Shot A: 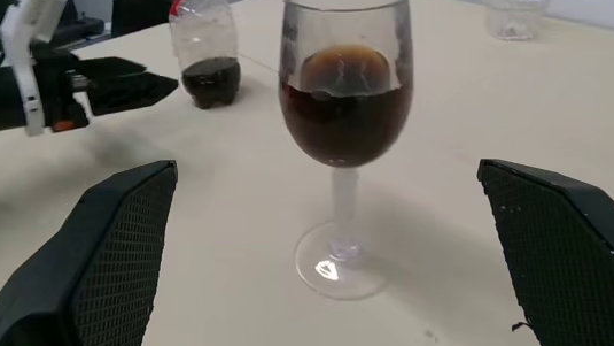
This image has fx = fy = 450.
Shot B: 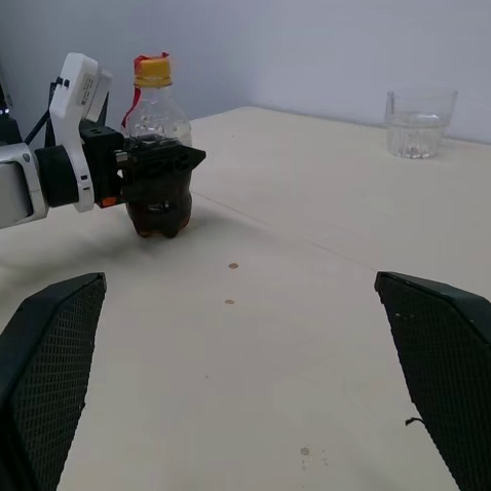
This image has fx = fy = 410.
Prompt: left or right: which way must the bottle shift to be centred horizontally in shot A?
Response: right

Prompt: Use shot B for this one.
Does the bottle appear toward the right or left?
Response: left

